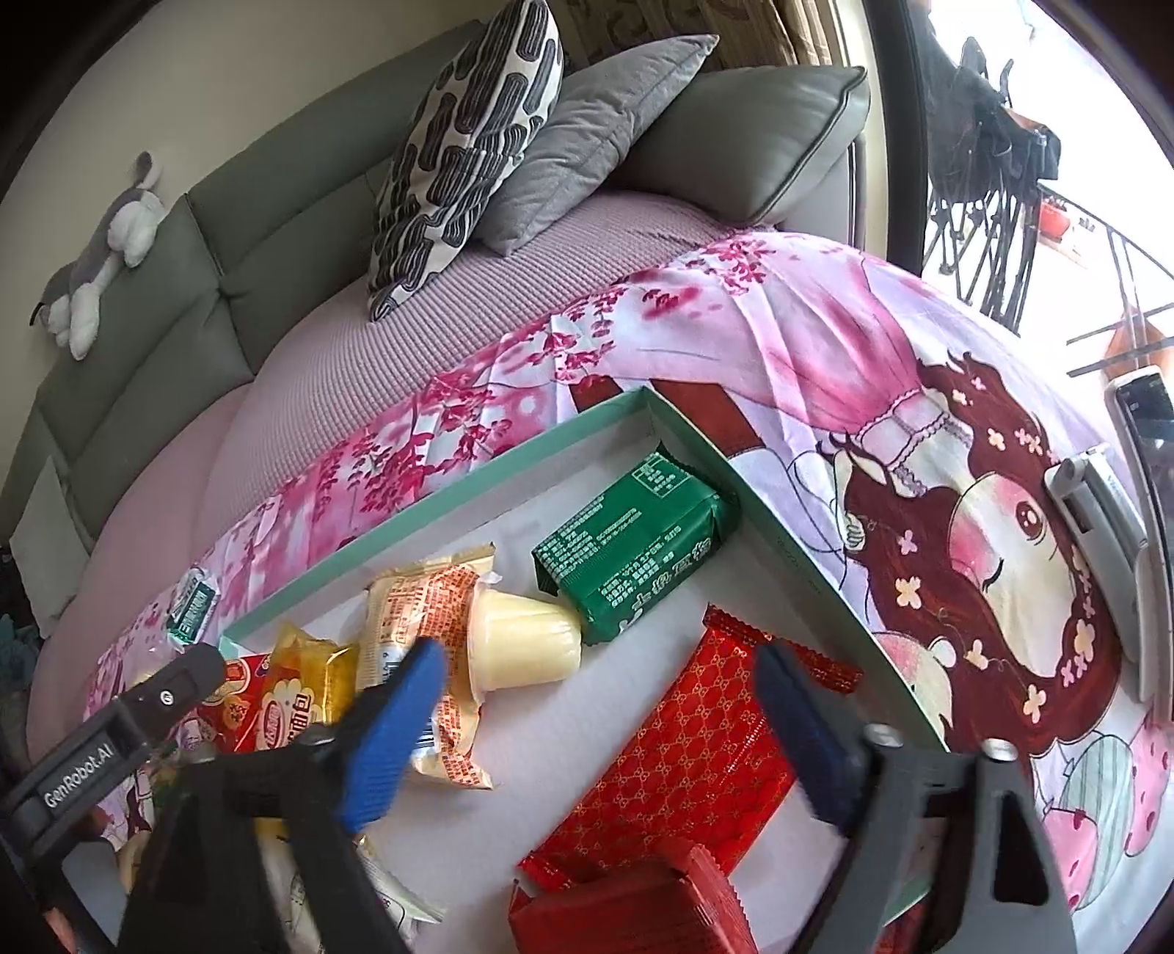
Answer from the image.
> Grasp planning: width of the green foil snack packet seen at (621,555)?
46 millimetres.
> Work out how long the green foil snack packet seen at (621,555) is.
69 millimetres.
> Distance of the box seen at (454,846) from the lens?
136 millimetres.
